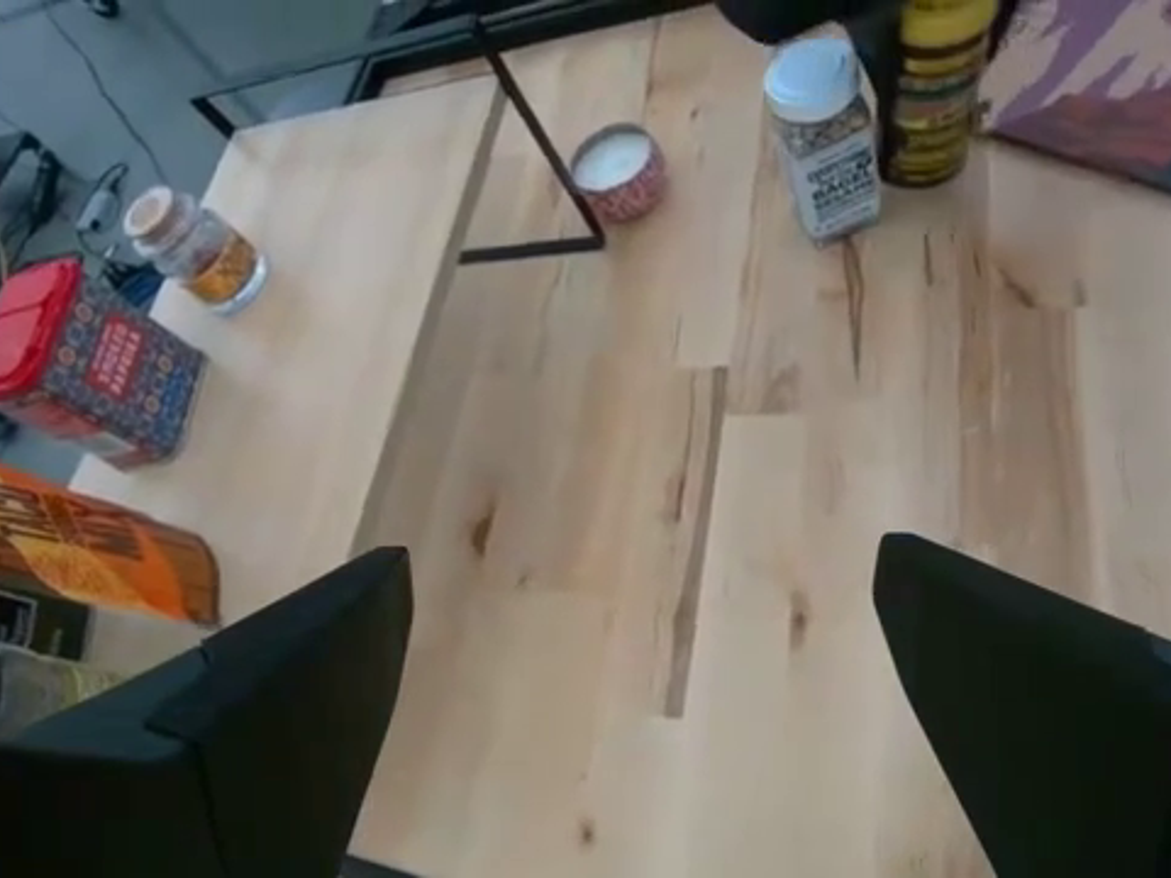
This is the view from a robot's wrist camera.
Before I do anything, I need to know how wide the tan-lidded jar at (186, 240) is. (in m) Return JSON. -> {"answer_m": 0.039}
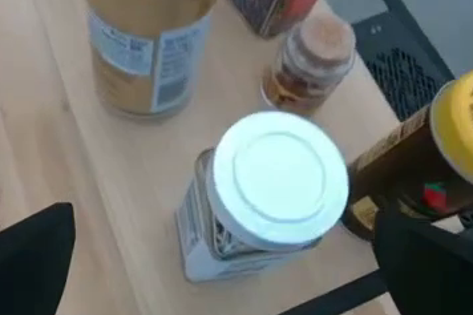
Before I do anything, I need to know how wide the lid at (277, 180) is. (in m) Return JSON. -> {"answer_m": 0.043}
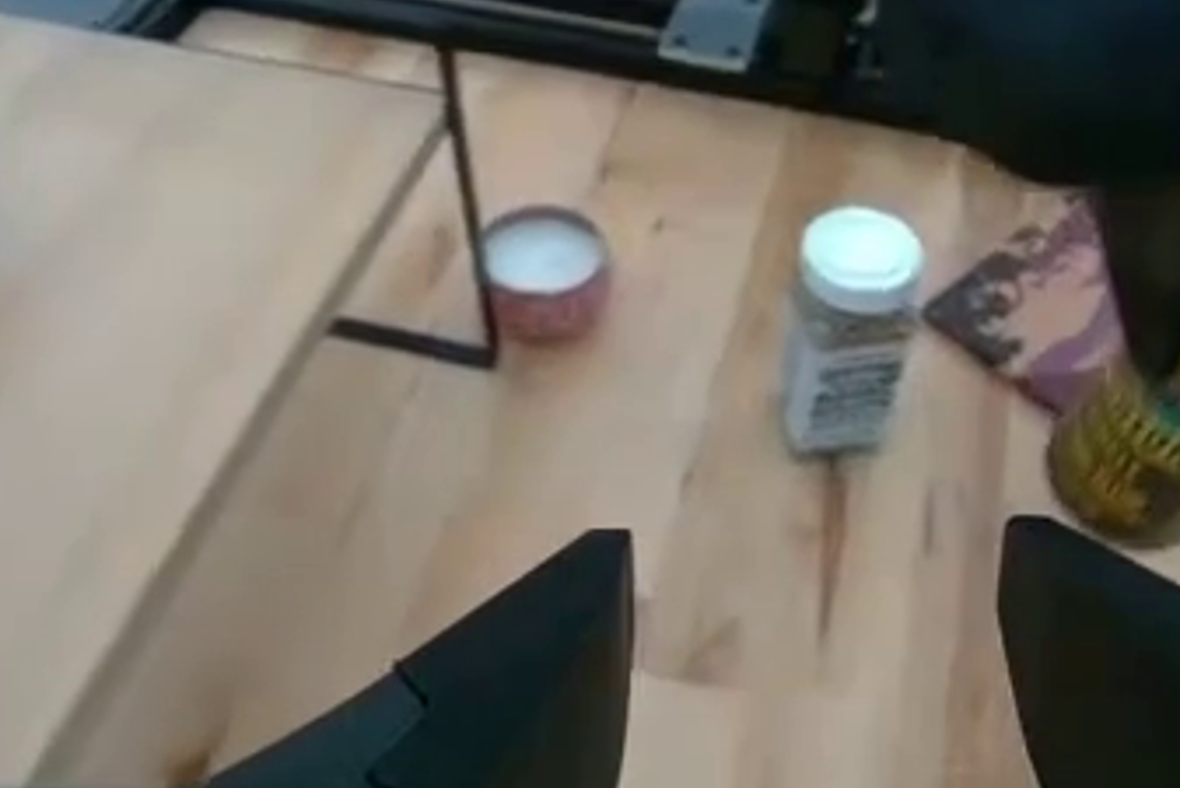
Before I do anything, I need to know how wide the white-lidded jar at (849, 327) is. (in m) Return JSON. -> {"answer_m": 0.047}
